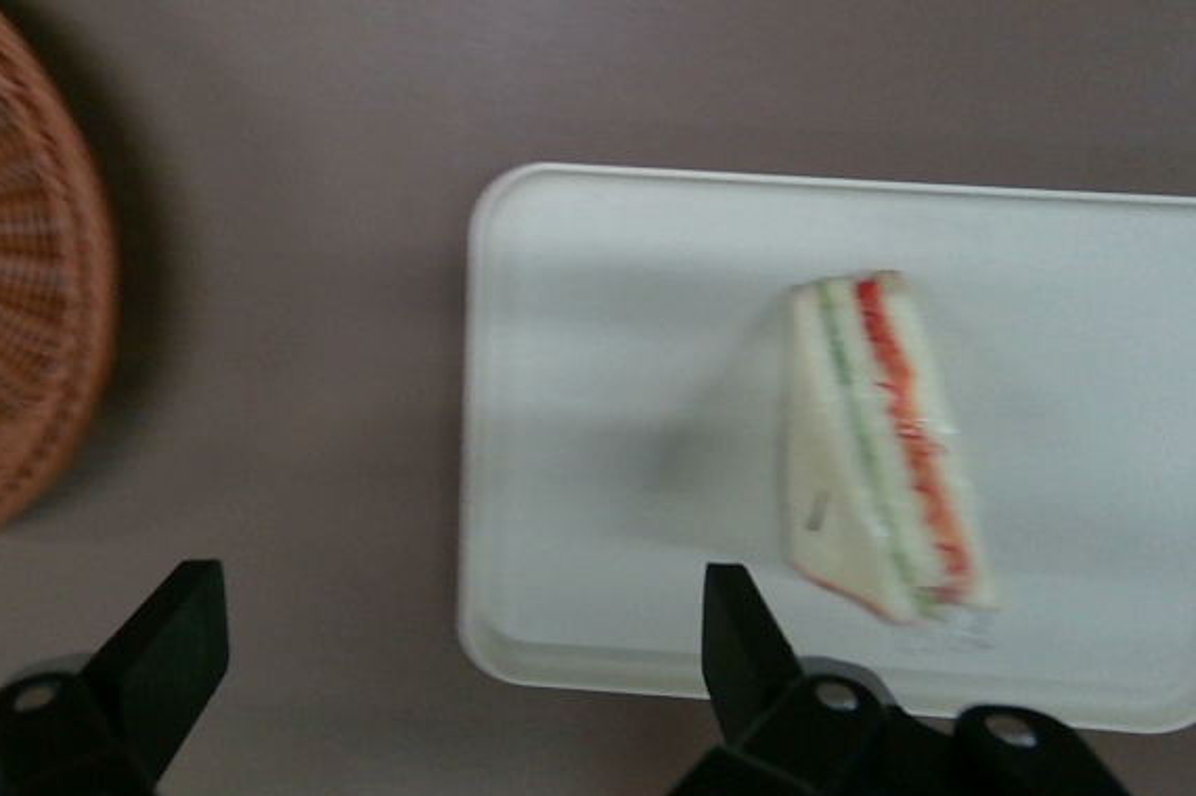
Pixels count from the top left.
Looking at a transparency of this image from its reverse side, is the sandwich to the right or left? Answer: left
If the camera pans steadily, which direction, right or left, keeps the sandwich in view the longest? Answer: right
